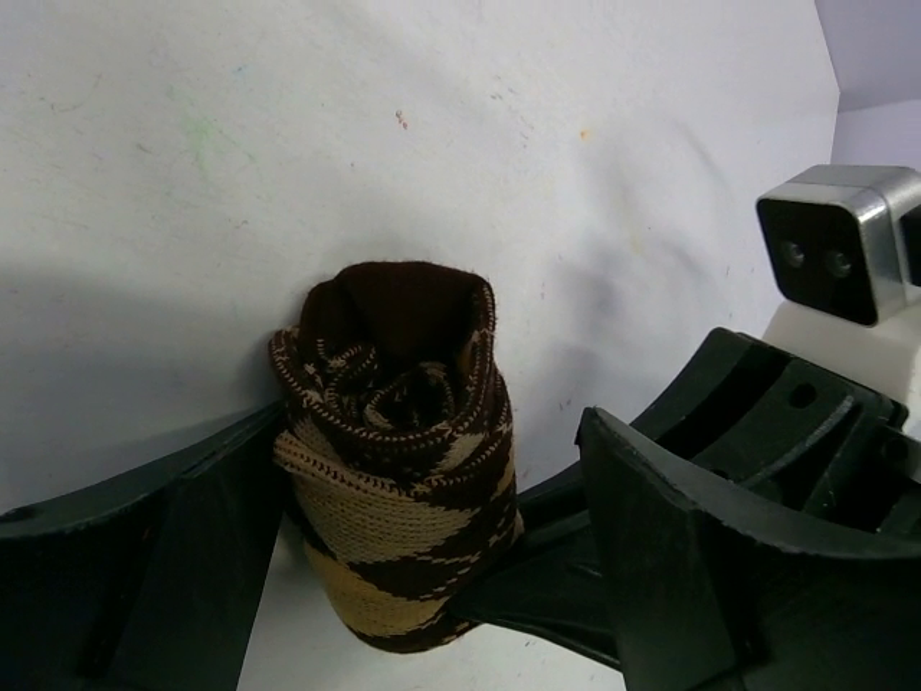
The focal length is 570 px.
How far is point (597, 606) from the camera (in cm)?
16.1
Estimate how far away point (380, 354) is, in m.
0.151
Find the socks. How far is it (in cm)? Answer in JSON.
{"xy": [395, 475], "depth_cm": 12.5}
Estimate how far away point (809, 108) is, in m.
0.544
